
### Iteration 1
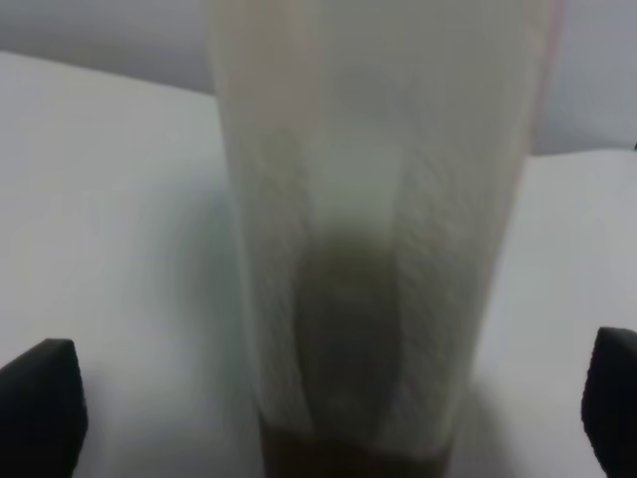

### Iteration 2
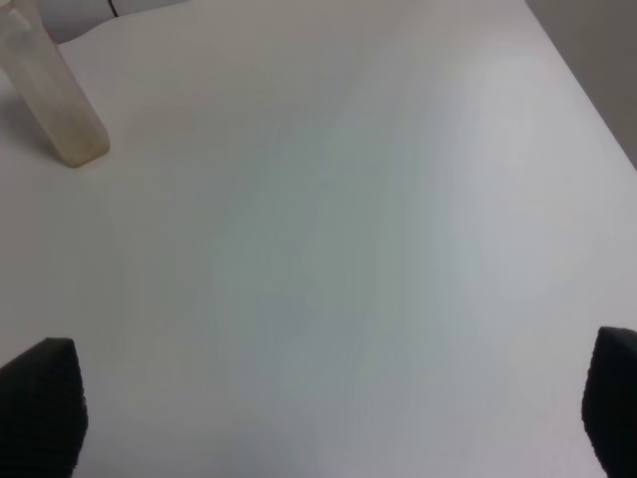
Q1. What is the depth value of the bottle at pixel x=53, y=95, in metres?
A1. 0.486 m

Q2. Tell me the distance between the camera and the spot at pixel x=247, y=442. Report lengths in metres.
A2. 0.362 m

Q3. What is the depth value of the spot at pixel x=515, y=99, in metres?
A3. 0.530 m

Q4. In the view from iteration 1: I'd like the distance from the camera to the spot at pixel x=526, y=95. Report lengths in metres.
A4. 0.269 m

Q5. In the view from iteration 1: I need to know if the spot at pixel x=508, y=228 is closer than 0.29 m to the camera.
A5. yes

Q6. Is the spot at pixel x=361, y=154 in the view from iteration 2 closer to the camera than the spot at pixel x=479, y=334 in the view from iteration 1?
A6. no

